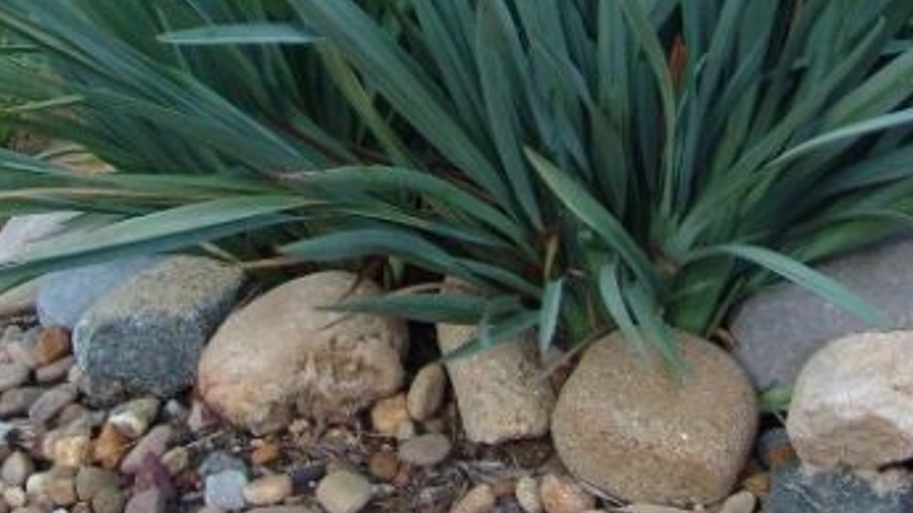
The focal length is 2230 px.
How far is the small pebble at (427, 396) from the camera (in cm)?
266.6
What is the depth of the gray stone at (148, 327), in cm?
283.4
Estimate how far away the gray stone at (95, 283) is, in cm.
307.4
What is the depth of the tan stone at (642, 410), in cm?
246.9
